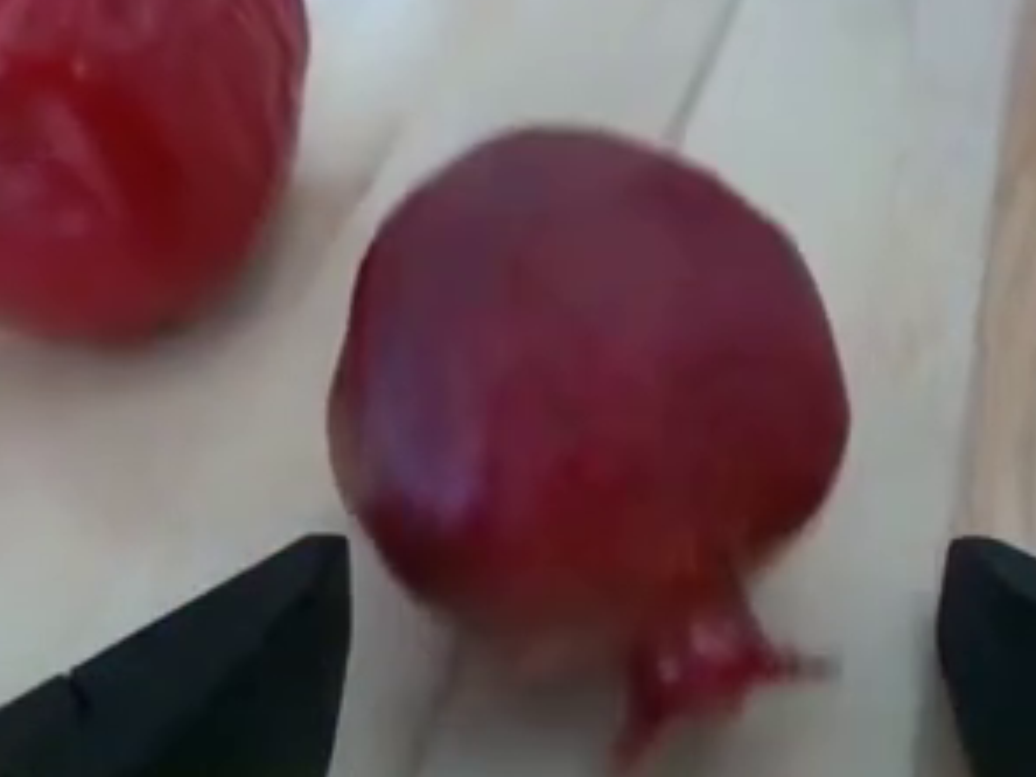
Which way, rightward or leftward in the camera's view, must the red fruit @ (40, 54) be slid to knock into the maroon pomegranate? rightward
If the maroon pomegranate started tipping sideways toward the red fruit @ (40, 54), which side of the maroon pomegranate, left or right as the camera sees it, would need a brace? left
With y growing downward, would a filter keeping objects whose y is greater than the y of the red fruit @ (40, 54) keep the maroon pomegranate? yes
